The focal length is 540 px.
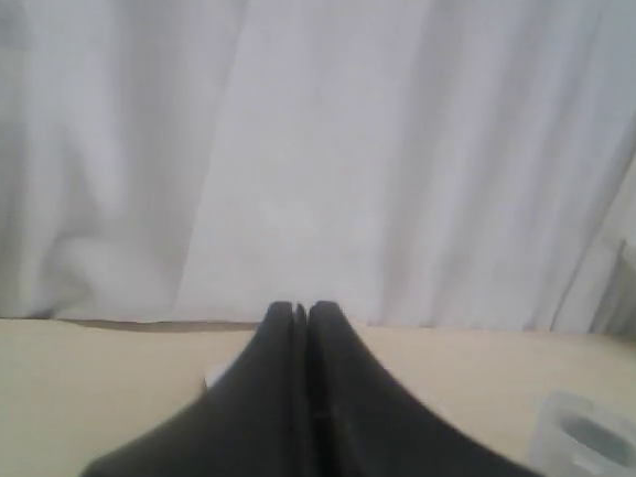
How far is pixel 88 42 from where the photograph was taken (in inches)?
20.43

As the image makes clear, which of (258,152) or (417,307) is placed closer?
(258,152)

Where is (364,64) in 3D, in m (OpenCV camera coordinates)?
(0.056, -0.212, 0.655)

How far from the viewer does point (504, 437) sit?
2.110ft

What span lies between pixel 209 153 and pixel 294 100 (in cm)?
11.8

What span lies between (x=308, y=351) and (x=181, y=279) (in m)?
0.581

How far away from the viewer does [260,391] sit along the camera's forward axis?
79 mm

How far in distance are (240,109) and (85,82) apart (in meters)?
0.162

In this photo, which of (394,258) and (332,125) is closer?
(332,125)

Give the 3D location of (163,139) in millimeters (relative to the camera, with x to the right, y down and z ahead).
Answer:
(-168, -108, 586)

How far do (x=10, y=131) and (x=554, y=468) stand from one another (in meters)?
0.541

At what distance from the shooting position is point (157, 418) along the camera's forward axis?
20.32 inches

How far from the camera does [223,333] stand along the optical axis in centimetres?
69.1

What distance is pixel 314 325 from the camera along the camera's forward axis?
104mm

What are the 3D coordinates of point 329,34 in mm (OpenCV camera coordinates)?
(13, -235, 620)

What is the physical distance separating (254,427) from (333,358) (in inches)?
1.01

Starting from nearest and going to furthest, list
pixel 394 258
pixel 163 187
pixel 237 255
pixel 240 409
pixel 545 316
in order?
pixel 240 409 → pixel 163 187 → pixel 237 255 → pixel 394 258 → pixel 545 316

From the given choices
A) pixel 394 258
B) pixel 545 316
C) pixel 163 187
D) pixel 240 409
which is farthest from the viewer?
pixel 545 316

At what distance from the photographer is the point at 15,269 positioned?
0.577 metres

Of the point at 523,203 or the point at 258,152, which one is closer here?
the point at 258,152

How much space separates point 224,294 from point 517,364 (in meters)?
0.463

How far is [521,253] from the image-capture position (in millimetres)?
911

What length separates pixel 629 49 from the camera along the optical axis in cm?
83.6
